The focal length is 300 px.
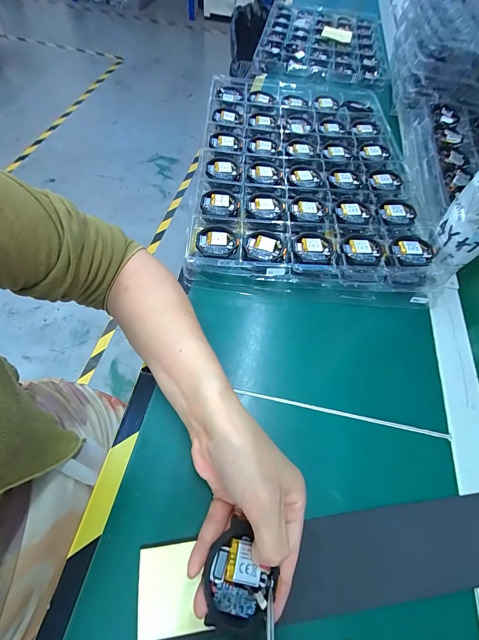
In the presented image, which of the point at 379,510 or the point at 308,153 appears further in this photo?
the point at 308,153

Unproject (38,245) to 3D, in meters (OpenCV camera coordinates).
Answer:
(-0.147, -0.054, 0.217)

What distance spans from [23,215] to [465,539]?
16.18 inches

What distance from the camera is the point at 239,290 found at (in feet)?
1.120

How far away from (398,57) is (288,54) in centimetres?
25.1

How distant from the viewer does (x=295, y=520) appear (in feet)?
0.647

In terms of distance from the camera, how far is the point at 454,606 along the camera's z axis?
0.215 m

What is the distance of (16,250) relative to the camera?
20.3cm

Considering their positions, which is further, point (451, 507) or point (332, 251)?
point (332, 251)

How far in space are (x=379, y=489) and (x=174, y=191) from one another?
5.772 feet

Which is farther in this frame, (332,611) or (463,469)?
(463,469)

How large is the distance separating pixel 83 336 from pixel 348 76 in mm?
1144

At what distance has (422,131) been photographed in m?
0.500

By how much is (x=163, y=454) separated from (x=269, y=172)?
385 mm

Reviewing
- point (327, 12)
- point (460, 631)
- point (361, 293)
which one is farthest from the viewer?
point (327, 12)

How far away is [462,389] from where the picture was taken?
307 millimetres

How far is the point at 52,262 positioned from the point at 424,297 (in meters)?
0.375

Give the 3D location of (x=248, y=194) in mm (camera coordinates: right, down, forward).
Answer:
(13, -173, 407)

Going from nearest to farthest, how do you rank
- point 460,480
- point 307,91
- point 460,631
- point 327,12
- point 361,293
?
1. point 460,631
2. point 460,480
3. point 361,293
4. point 307,91
5. point 327,12

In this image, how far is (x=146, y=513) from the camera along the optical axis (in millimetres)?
236

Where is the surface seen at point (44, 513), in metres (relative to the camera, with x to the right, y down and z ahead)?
(-0.195, 0.194, 0.297)

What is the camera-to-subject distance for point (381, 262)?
33.9 centimetres

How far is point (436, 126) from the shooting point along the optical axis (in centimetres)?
50.5
